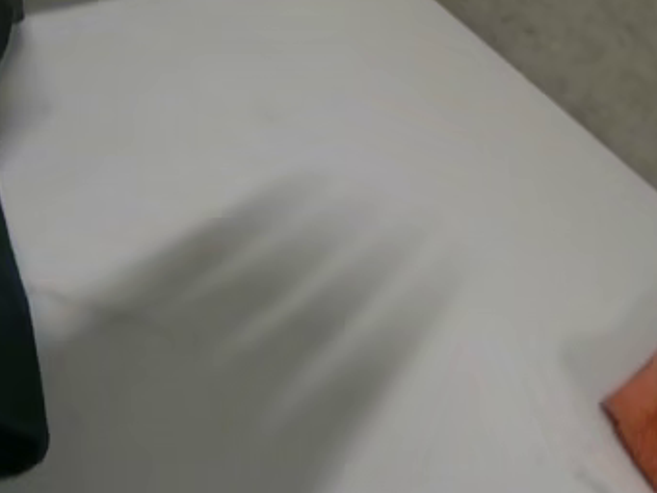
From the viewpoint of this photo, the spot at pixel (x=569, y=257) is 0.434 meters away.
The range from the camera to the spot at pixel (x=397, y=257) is 0.334 meters.
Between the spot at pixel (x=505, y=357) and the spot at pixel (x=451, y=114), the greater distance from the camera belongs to the spot at pixel (x=451, y=114).
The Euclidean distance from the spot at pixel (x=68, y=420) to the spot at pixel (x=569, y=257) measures 0.314 meters.
